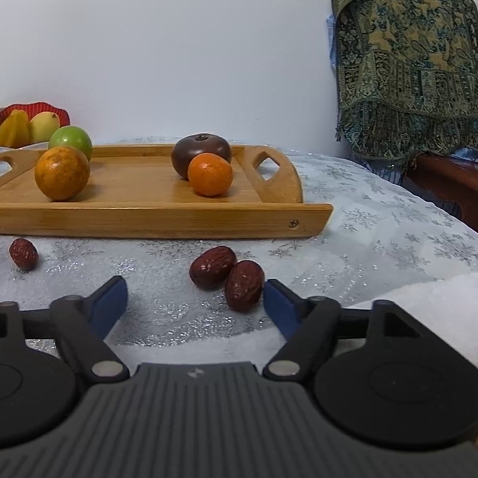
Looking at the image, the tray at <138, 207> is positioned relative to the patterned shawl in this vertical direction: down.
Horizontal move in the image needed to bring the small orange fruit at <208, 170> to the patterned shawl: right.
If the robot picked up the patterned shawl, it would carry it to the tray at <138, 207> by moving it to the left in the frame.
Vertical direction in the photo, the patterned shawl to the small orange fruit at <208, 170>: down.
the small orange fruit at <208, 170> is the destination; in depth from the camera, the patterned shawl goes closer
